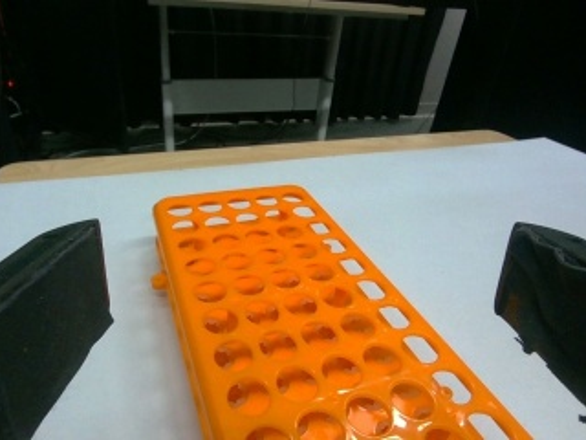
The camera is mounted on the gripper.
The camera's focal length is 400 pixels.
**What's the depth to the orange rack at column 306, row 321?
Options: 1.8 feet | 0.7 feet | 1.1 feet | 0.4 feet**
0.7 feet

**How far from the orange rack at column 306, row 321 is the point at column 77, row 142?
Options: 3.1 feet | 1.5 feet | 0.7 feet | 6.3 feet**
6.3 feet

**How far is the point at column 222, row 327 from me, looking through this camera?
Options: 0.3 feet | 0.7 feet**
0.7 feet

